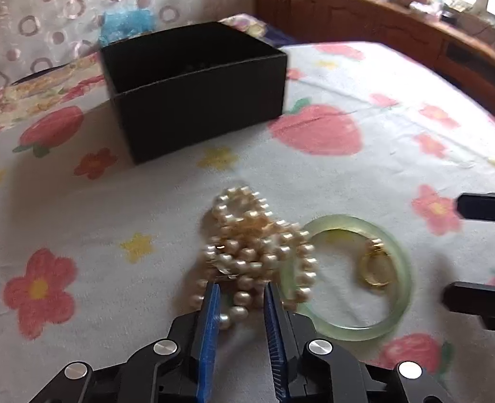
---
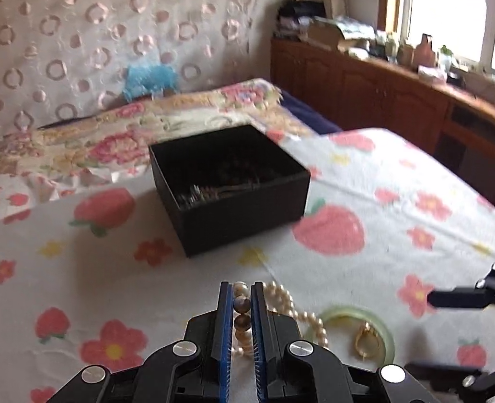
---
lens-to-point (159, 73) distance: 186 cm
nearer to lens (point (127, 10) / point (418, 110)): point (418, 110)
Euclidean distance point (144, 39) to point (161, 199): 190 cm
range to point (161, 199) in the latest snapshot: 31 cm
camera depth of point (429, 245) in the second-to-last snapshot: 16 cm
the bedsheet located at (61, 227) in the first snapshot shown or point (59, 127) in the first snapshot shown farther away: point (59, 127) in the first snapshot shown
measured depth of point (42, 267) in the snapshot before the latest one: 14 cm
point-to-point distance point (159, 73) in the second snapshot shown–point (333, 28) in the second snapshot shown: 119 cm
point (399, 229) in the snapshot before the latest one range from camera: 16 cm
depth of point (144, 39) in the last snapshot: 172 cm
